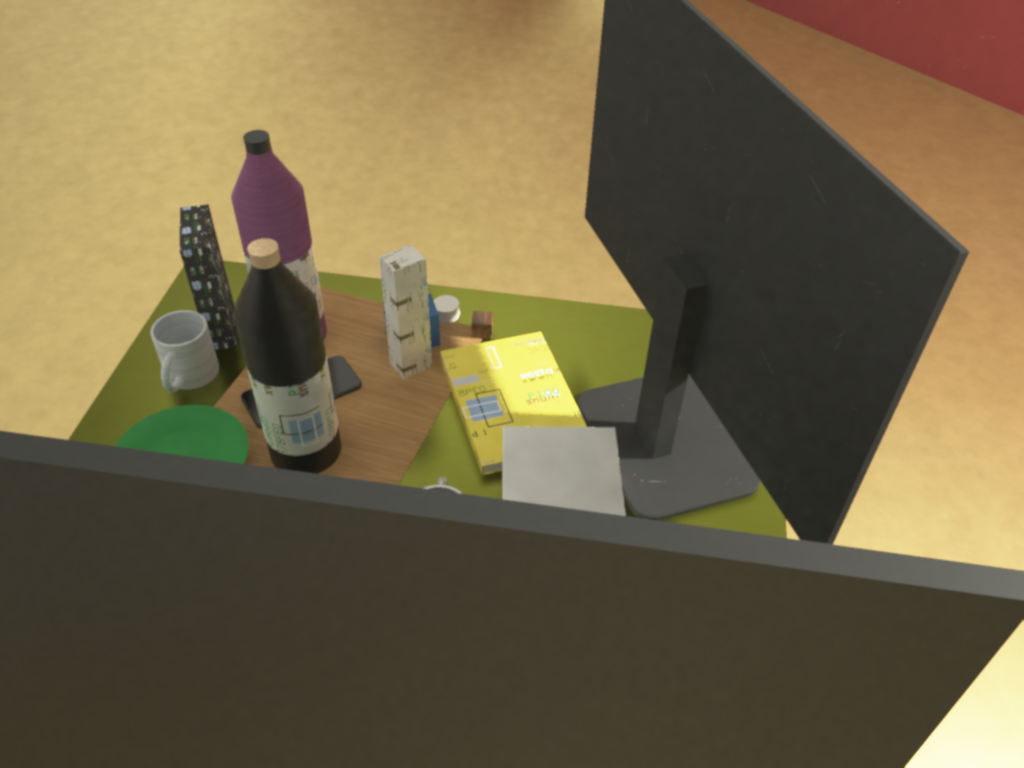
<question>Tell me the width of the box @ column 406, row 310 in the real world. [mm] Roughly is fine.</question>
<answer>The true width of the box @ column 406, row 310 is 56 millimeters.</answer>
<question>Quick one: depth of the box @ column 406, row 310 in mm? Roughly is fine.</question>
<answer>The box @ column 406, row 310 appears at a camera distance of 1152 millimeters.</answer>
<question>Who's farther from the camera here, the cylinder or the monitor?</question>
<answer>Ranking the cylinder and the monitor by depth, the farther comes out as the cylinder.</answer>
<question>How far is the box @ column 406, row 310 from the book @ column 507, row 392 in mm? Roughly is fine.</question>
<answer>Straight-line distance, the box @ column 406, row 310 to the book @ column 507, row 392: 169 millimeters.</answer>
